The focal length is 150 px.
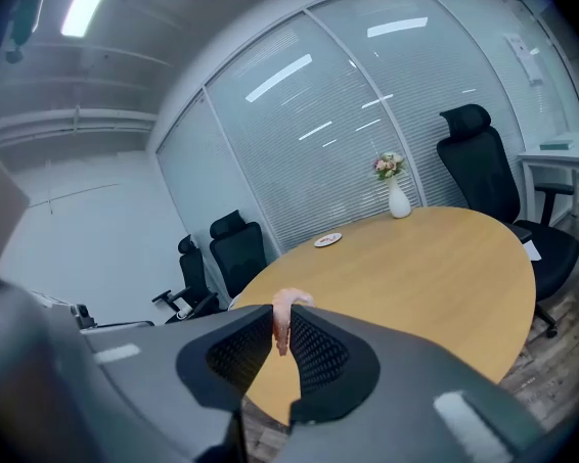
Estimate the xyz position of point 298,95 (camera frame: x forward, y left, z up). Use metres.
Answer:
(0.830, -0.068, 0.905)

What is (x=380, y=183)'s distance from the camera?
852mm

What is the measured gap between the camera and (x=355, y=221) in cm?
95.2

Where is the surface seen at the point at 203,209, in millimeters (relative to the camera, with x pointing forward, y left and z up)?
(1426, 876, 229)

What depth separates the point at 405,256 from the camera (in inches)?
15.46

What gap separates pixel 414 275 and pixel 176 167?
207.2 centimetres

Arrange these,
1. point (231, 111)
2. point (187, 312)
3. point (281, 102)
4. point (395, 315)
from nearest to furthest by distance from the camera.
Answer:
1. point (395, 315)
2. point (281, 102)
3. point (231, 111)
4. point (187, 312)

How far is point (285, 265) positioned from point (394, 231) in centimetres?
51.8

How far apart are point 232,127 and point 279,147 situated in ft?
1.544

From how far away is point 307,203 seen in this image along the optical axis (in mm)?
1069

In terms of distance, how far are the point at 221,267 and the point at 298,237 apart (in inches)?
27.76

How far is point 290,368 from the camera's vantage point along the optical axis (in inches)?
9.21

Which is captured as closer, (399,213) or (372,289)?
(372,289)

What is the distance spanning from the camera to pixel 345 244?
2.219 feet

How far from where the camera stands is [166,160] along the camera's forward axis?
1441 mm

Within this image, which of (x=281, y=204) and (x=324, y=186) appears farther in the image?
(x=281, y=204)

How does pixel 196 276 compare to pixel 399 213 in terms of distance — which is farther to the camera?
pixel 196 276

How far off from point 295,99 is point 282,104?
93mm

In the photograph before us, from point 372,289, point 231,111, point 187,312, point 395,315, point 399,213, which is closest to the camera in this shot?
point 395,315

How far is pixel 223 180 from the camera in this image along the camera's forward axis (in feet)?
4.048

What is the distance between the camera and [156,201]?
58.73 inches

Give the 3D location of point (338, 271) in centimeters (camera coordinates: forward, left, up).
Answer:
(50.2, -16.4, -13.4)

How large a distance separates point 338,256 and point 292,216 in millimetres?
602
